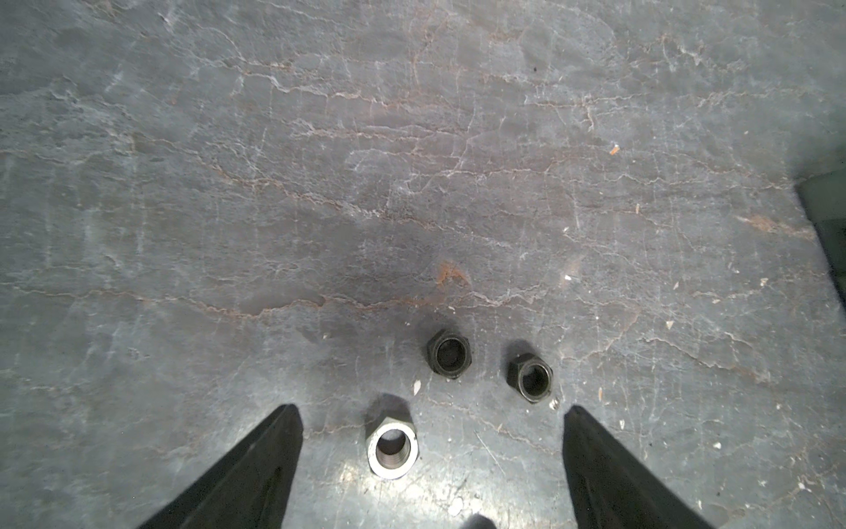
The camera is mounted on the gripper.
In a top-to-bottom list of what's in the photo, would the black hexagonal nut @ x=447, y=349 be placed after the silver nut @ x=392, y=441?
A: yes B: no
B
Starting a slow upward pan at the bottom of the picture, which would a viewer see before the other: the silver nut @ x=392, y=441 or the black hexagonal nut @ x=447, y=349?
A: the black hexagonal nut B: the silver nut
B
